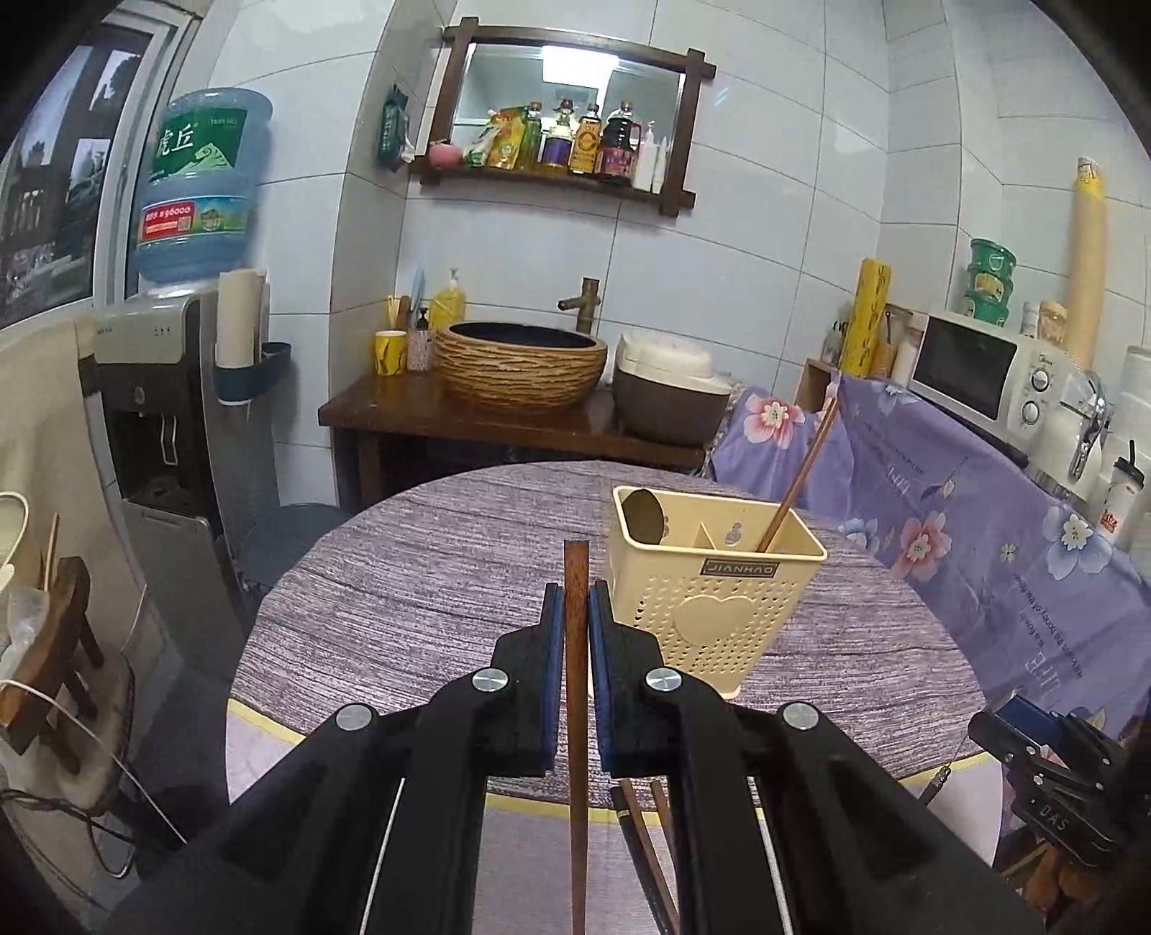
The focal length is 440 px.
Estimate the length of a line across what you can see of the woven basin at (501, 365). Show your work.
Physical size ≈ 34.3 cm
Edges: (435, 358), (600, 375)
Apparent size = √((600 - 435)² + (375 - 358)²) = 166 px
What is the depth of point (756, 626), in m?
0.284
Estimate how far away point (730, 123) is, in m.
0.910
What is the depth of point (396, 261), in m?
1.031
